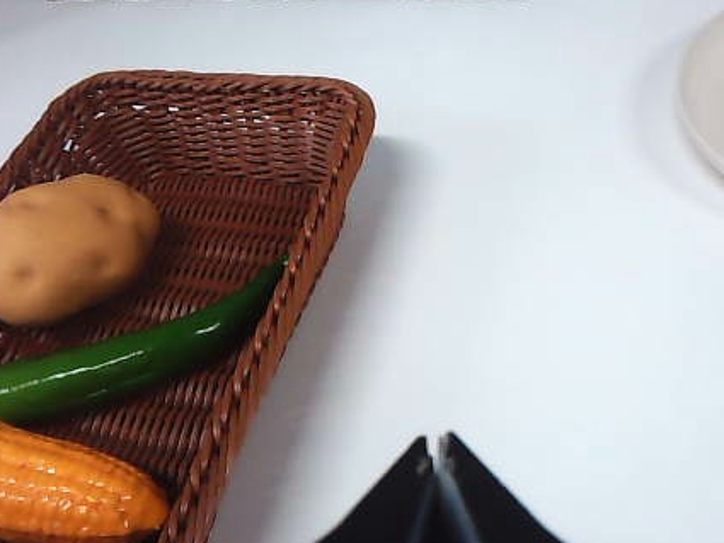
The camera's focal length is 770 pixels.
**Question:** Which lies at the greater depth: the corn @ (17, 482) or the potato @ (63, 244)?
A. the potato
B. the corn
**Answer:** A

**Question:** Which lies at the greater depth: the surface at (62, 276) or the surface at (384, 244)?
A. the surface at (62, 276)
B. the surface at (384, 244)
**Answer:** B

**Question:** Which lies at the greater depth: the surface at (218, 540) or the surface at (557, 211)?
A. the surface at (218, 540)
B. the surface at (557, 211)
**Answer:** B

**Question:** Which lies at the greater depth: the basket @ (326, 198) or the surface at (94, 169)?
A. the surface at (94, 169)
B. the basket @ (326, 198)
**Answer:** A

